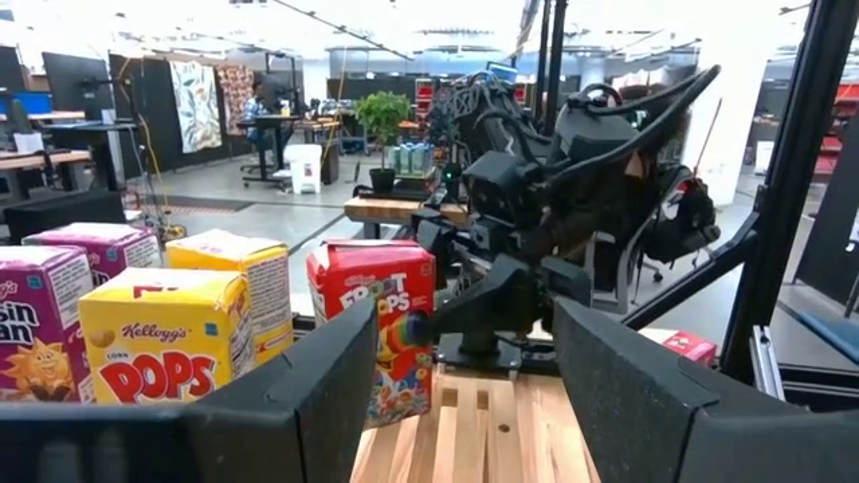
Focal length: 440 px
Query: How much space is there between your fingertips and the yellow box at column 165, row 324? Reply in plain English.
Result: Close to 18.4 cm.
Query: Quick check: fingertips to the pink Raisin Bran box at column 121, row 247, along the approach axis, how far? Reply in plain English.
Result: 18.6 cm ahead.
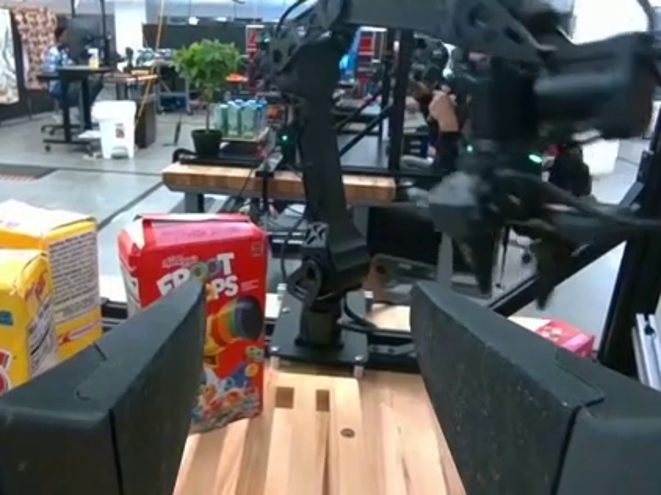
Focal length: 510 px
Query: How much space is there between your fingertips and the yellow box at column 13, row 223? Reply in plain English.
Result: Close to 23.1 cm.
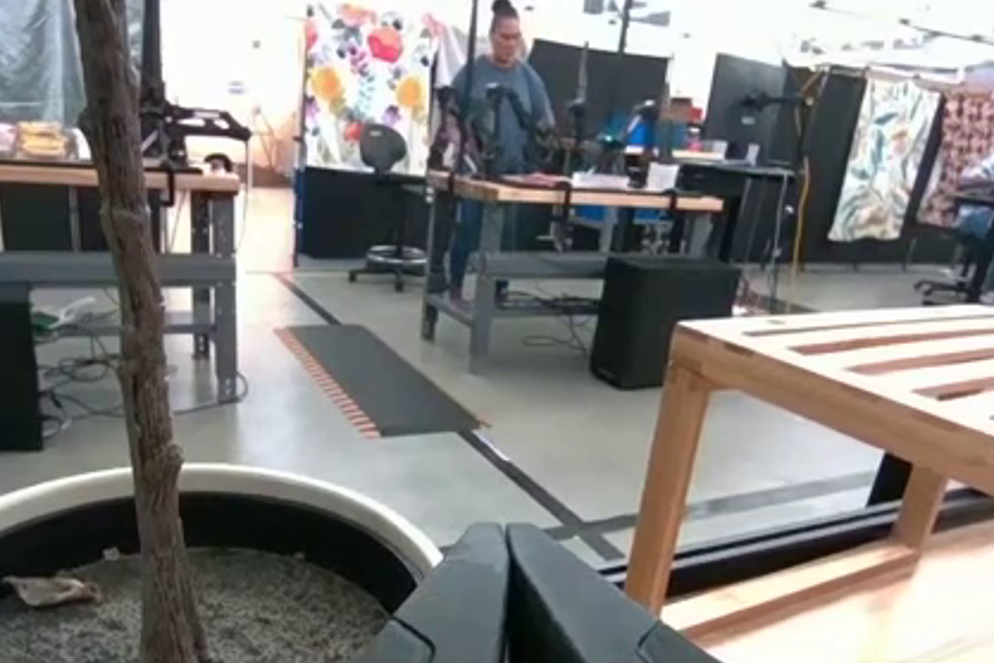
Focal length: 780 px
Query: How much space is there between your fingertips and the white pot at column 72, row 492? Reply in plain English.
Result: Close to 24.5 cm.
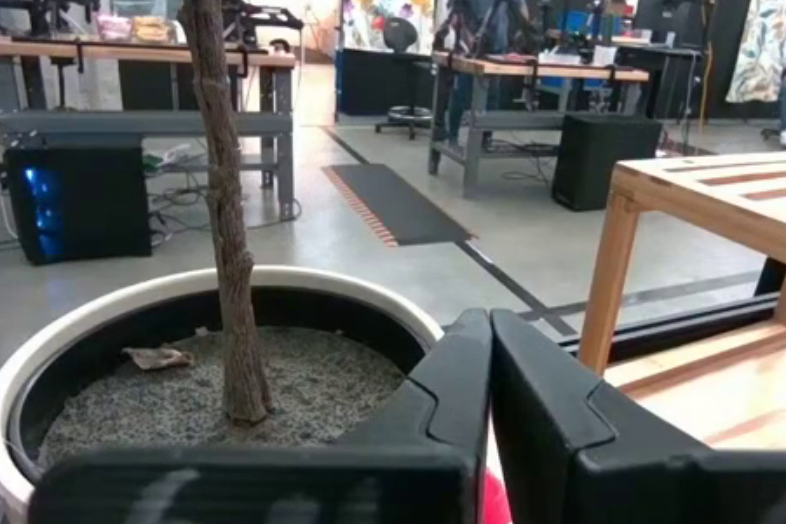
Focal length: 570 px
Query: How much space is there between your fingertips and the white pot at column 197, row 282? Reply in plain English.
Result: Close to 24.3 cm.
